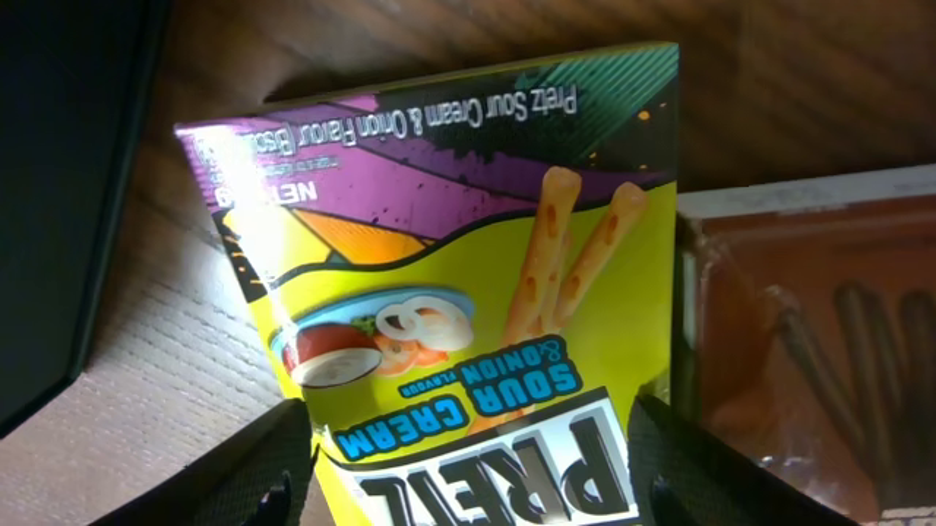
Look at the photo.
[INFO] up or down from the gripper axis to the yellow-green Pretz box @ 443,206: up
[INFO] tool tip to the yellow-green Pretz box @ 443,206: 2 in
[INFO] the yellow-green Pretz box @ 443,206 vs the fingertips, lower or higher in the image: higher
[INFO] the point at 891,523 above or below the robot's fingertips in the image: below
